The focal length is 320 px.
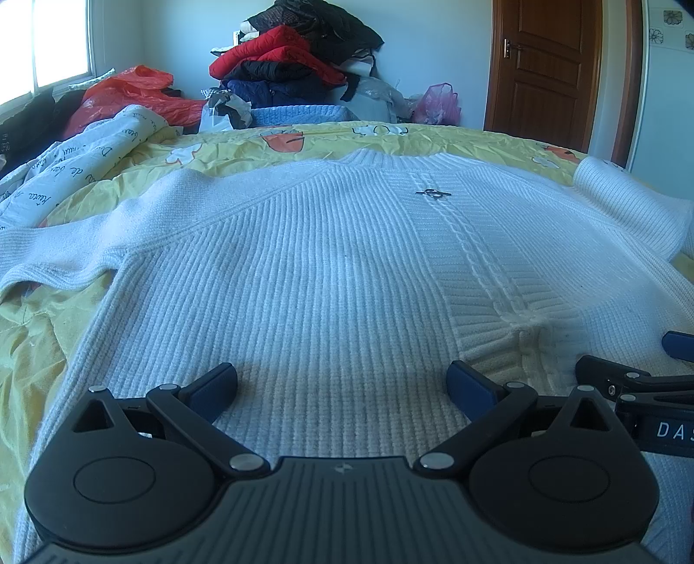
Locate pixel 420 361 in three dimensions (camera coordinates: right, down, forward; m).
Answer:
(0.038, 0.034, 0.151)

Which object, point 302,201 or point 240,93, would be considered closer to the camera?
point 302,201

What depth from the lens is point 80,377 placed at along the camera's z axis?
119 mm

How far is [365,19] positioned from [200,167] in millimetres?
2069

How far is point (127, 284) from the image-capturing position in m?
0.172

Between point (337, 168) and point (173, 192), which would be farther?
point (337, 168)

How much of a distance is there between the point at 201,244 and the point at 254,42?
1606 mm

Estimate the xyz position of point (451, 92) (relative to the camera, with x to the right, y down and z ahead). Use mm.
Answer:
(659, -1195, 1628)

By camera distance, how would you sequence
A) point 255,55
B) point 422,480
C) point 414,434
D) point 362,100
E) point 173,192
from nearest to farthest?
point 422,480 → point 414,434 → point 173,192 → point 255,55 → point 362,100

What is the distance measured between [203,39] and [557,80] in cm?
260.4

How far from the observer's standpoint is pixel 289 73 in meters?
1.279

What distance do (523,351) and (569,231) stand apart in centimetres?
18.5

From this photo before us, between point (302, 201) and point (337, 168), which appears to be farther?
point (337, 168)

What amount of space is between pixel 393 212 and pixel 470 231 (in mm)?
68

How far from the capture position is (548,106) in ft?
5.662

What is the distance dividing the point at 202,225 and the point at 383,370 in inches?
7.18

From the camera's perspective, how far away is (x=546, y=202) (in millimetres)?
305

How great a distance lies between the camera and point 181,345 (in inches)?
6.07

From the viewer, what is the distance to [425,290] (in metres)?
0.191

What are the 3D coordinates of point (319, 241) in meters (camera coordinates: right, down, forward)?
(-0.017, -0.035, 0.233)

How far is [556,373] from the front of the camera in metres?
0.141

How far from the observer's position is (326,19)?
1.339 meters

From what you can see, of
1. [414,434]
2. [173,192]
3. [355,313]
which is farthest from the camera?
[173,192]
